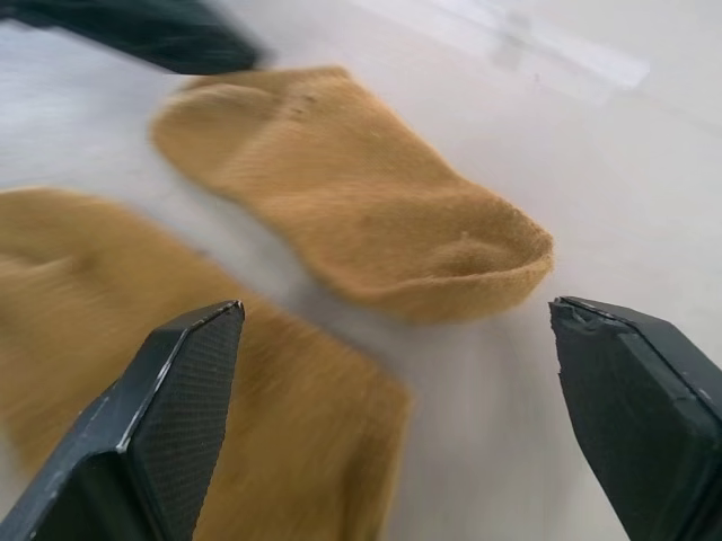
**Depth-wise, how much farther is the point at <433, 265> than the point at <397, 452>? Answer in metres. Round it.**
0.02 m.

**Depth-wise, how much farther is the point at <184, 276> than the point at <604, 476>? Answer in metres. Round it.**
0.06 m.

**Depth-wise, how much farther is the point at <285, 192> than the point at <183, 516>? Answer in metres. Round it.**
0.09 m.

**The point at <588, 339> is how far from the camera? Answer in metres. Round it.**
0.08 m.

**Let me check the distance from the point at <285, 192> to the point at <184, 276>. Answer in metres. Round it.**
0.04 m.

**The point at <433, 265> from the point at <604, 476>, distance? Answer in metres. Round it.**
0.07 m.

